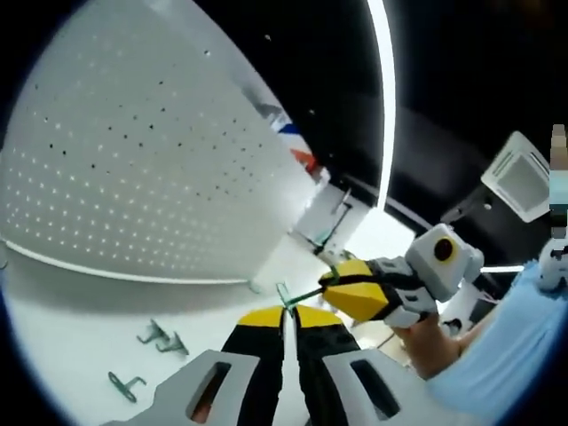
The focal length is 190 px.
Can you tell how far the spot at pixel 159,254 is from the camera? 27.8 cm.
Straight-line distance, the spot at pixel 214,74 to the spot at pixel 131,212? 22.5 cm.
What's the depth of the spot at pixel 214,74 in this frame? 18.6 cm.
